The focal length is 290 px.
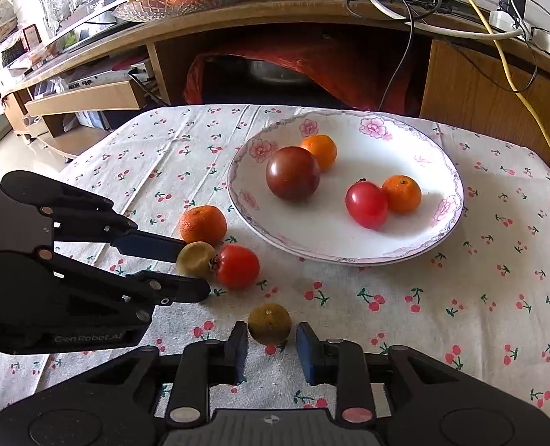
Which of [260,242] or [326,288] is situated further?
[260,242]

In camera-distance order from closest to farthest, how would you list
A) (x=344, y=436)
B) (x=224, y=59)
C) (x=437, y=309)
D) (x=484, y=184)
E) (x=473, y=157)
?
(x=344, y=436) → (x=437, y=309) → (x=484, y=184) → (x=473, y=157) → (x=224, y=59)

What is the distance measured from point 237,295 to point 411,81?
450mm

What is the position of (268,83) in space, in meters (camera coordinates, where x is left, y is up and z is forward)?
(0.011, 0.236, 0.455)

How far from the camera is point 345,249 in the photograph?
19.5 cm

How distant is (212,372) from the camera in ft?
0.287

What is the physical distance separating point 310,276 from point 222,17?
0.333 m

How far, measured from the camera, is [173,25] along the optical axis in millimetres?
322

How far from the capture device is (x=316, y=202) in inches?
9.06

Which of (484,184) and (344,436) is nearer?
(344,436)

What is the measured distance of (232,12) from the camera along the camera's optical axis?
29.5cm

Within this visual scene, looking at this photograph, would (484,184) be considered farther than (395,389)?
Yes

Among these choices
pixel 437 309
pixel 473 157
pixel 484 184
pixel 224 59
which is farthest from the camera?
pixel 224 59

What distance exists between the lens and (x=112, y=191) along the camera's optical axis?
282 millimetres

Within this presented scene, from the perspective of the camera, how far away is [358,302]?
0.581ft

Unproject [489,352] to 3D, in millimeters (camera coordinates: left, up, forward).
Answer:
(-137, -77, 136)

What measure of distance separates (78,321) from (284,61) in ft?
1.304

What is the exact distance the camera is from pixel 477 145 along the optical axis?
0.261 metres

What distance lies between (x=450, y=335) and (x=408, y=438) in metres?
0.142

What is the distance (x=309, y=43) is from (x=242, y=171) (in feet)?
0.949

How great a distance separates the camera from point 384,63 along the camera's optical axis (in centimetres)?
43.1

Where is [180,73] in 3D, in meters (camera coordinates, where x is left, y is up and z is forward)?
(0.163, 0.268, 0.449)

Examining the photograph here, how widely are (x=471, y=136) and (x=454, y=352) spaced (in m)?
0.247
